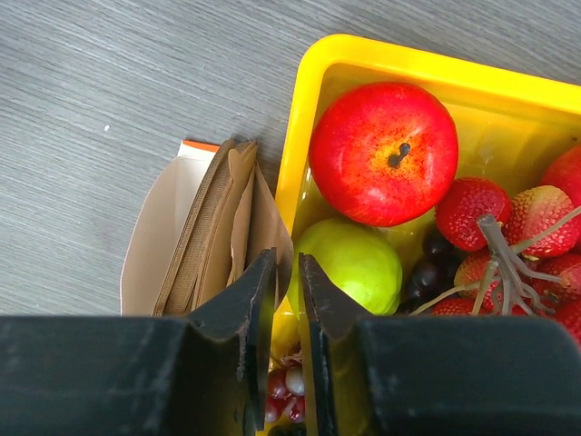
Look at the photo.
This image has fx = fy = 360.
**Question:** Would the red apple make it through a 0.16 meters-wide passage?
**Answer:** yes

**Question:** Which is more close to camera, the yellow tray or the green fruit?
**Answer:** the yellow tray

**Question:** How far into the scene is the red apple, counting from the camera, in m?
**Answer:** 0.169 meters

